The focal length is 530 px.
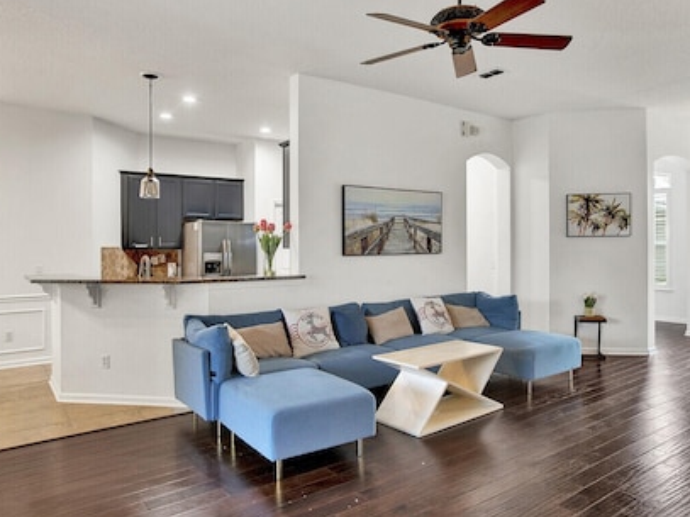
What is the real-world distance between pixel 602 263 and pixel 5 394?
661 centimetres

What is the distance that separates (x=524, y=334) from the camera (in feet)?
17.2

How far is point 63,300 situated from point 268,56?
2.78m

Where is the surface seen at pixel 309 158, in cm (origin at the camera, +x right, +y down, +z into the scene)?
(-33, -97, 518)

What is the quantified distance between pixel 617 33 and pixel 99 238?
627 centimetres

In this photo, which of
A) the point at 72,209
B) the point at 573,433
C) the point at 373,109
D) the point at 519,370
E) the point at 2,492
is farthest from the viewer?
the point at 72,209

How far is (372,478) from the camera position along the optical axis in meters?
3.18

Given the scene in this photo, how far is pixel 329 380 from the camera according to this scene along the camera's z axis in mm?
3635

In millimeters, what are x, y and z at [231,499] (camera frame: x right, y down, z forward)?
(-614, 1321, 3001)

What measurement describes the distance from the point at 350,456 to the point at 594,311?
4.33 m

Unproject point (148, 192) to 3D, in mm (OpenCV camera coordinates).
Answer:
(-1847, -628, 5170)

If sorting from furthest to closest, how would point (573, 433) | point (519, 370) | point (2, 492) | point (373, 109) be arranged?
point (373, 109)
point (519, 370)
point (573, 433)
point (2, 492)

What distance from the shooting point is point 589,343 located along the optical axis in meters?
6.50

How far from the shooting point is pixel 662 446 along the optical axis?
11.5 ft

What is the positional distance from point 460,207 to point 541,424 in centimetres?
299

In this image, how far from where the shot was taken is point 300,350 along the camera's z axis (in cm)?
453

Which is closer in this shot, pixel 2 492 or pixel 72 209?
pixel 2 492

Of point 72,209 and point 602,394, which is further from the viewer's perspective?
point 72,209

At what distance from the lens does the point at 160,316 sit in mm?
4749

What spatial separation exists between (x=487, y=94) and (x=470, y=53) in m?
2.95

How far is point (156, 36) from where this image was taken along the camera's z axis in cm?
426

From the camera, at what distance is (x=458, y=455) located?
11.5ft
